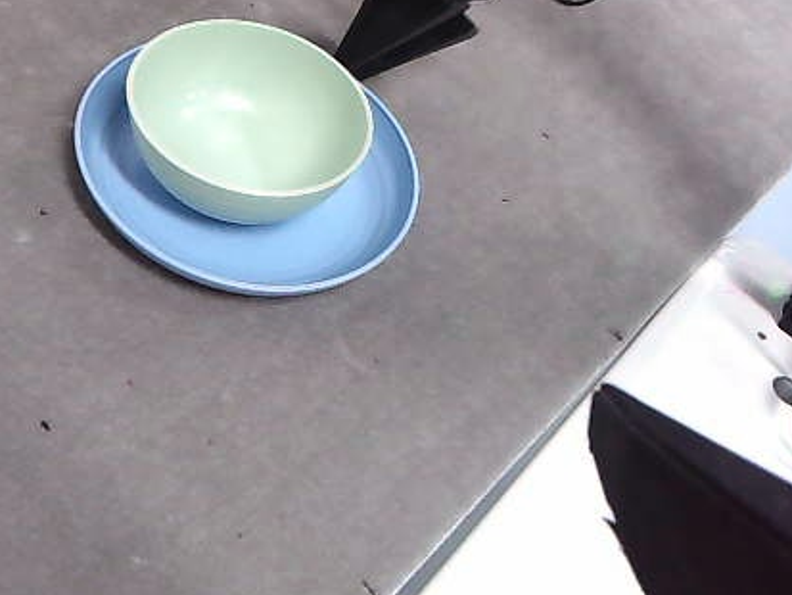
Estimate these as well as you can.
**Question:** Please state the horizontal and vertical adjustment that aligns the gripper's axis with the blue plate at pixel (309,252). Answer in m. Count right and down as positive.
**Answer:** [0.020, 0.121]

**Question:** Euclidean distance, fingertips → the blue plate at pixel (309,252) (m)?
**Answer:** 0.356

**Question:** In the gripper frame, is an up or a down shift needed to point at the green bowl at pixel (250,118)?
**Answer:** down

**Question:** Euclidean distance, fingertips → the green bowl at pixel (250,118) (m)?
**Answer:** 0.415

